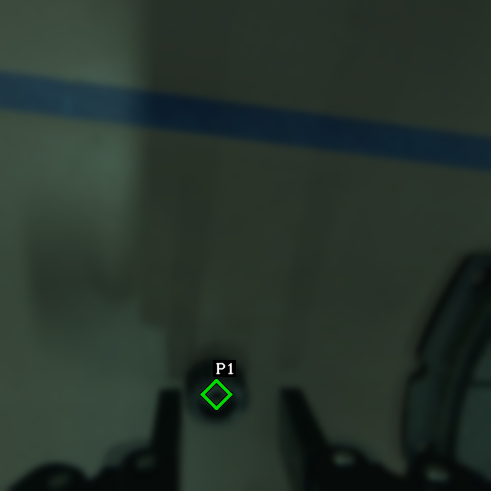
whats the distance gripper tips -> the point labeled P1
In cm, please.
0.9
